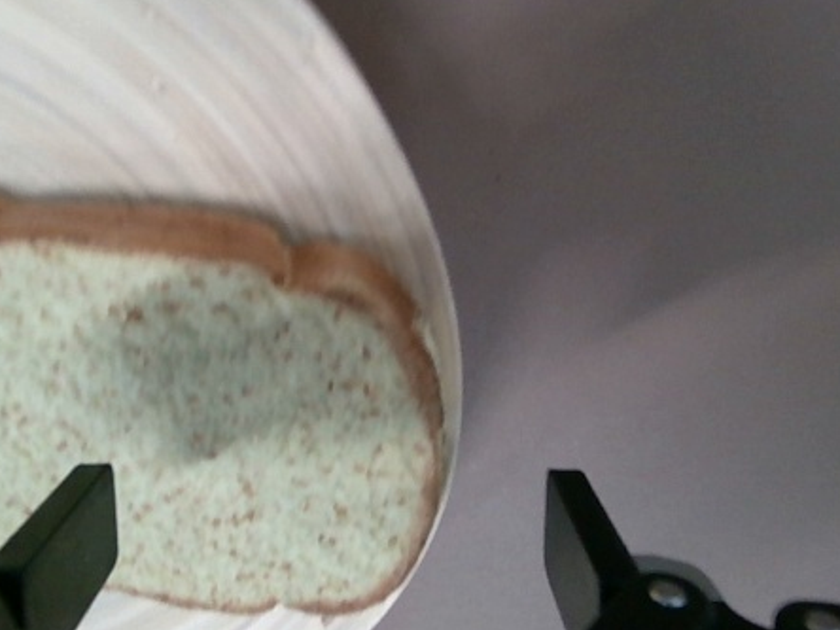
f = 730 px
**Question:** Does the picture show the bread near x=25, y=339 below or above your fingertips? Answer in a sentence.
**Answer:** In the picture, the bread near x=25, y=339 is above the fingertips.

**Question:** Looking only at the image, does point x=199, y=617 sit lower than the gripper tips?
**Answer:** Yes.

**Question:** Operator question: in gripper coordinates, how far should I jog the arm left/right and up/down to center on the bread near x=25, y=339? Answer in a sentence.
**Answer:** It's 72 mm left and 31 mm up in the gripper's frame.

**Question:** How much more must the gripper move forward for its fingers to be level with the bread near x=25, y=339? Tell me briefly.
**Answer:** 9 mm along the approach axis.

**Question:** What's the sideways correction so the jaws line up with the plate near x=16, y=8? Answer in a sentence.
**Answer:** It comes to 62 mm left.

